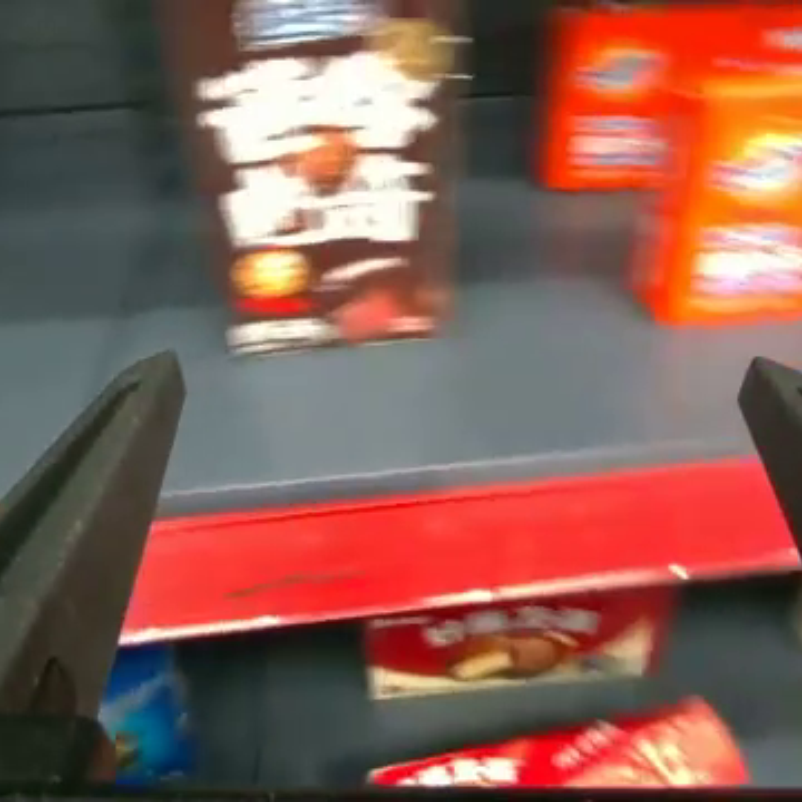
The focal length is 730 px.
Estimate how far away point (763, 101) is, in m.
0.282
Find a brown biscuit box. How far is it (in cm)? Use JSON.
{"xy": [313, 181], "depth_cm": 29.1}
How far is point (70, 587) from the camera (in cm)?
8.1
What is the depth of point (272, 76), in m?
0.267
